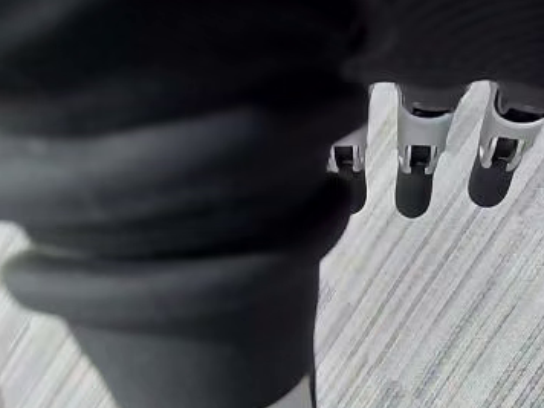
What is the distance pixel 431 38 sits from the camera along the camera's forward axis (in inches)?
2.95

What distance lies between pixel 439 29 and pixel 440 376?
61.5cm

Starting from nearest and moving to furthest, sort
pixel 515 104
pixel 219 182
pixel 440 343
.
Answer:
1. pixel 219 182
2. pixel 515 104
3. pixel 440 343

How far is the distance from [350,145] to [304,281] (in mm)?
108

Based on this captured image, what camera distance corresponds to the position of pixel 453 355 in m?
0.59

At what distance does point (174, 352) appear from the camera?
0.07m

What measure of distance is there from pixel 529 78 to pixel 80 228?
8.0cm

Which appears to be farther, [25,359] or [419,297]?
[25,359]

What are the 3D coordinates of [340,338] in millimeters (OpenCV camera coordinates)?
(109, 217, 718)

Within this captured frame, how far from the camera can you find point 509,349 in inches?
21.52

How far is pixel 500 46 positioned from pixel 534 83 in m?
0.01

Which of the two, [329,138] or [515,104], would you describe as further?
[515,104]

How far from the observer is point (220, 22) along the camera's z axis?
56 mm

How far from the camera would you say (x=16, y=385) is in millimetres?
1262

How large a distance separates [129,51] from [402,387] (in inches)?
25.99

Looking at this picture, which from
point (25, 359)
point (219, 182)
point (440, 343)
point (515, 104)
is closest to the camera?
point (219, 182)

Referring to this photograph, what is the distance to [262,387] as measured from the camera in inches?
3.15

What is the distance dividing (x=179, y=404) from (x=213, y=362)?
0.01 meters

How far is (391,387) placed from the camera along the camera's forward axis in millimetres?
629

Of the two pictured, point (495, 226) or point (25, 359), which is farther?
point (25, 359)

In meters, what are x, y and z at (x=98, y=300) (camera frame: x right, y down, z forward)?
(-0.025, 0.014, 0.070)

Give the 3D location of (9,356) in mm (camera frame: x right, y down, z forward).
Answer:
(-716, 426, 1336)

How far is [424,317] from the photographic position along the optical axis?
63.8cm
